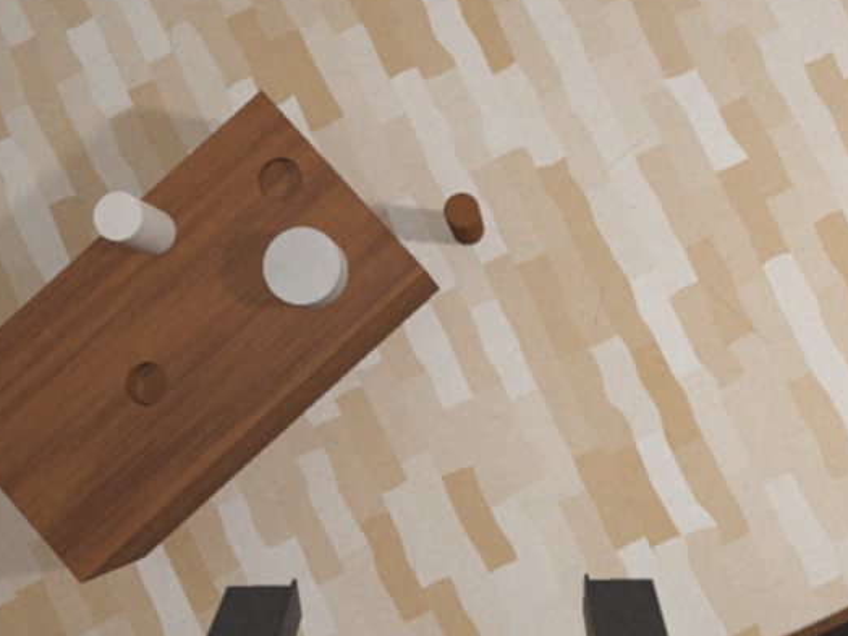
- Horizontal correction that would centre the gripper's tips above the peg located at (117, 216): 19.5 centimeters
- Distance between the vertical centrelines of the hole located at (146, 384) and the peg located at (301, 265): 9.2 centimeters
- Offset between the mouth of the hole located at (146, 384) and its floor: 1.0 centimeters
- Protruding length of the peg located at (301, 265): 1.6 centimeters
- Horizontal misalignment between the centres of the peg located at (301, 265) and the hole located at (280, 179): 4.6 centimeters
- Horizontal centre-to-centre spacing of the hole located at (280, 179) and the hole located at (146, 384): 11.3 centimeters
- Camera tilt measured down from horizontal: 81 degrees
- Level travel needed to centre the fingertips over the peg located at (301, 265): 12.7 centimeters
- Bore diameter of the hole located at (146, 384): 2.0 centimeters
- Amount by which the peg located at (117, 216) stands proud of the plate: 3.3 centimeters
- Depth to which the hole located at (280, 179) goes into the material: 0.5 centimeters
